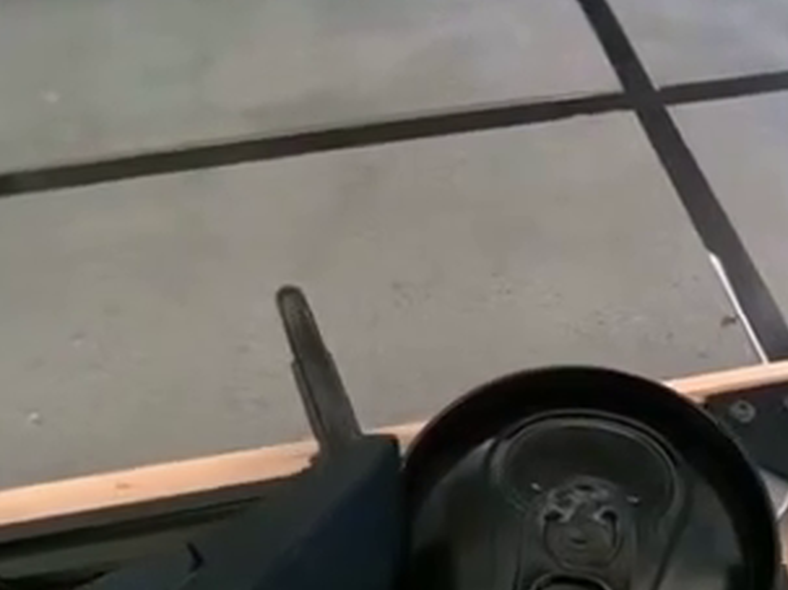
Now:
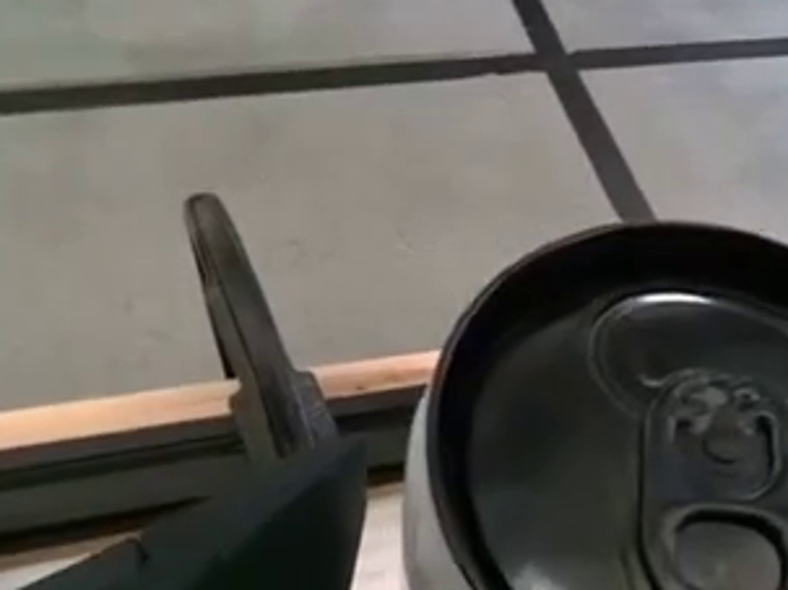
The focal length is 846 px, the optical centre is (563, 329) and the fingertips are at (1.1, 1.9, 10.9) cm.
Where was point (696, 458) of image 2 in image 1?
[558, 540]
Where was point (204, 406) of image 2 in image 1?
[290, 463]
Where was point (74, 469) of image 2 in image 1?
[193, 517]
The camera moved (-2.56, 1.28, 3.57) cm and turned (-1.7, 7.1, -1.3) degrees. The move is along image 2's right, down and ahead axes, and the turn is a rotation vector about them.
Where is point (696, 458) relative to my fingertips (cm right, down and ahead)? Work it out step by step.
Match in image 1: (558, 540)
Lens distortion: small
Corrected for the turn = (558, 540) rotated by (1.7, -7.1, 1.3) degrees = (448, 514)
Parallax in x = 448 − 696 = -248 px
Pixels from centre = 448 − 563 = -115 px
Depth = (focal length × move right − pixels from centre × move ahead) / parallax = (846 × (-2.56) − (-115) × 3.57) / (-248) = (-2165.76 − (-410.55)) / (-248) = -1755.21 / (-248) = 7.1 cm
Right of the camera = (x − centre x) × depth / focal length = (696 − 563) × 7.1 / 846 = 1.1 cm
Down from the camera = (y − centre y) × depth / focal length = (458 − 329) × 7.1 / 846 = 1.1 cm
From the fingertips = (right, down, depth) − fingertips = (1.1, 1.1, 7.1) − (1.1, 1.9, 10.9) = (0.0, -0.8, -3.8) cm
Between the fingers? no
